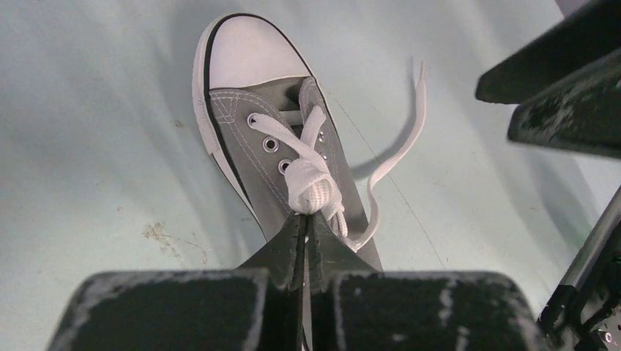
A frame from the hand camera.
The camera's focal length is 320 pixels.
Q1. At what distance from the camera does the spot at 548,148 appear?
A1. about 10.2 centimeters

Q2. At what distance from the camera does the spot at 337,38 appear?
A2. about 27.9 centimeters

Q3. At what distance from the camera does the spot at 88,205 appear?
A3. about 17.9 centimeters

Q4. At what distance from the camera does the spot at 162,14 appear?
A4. about 21.8 centimeters

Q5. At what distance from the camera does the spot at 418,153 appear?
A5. about 29.1 centimeters

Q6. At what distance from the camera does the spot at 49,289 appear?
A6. about 16.4 centimeters

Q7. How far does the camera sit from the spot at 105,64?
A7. about 19.7 centimeters

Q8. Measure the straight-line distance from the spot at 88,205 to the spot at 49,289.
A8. about 4.7 centimeters

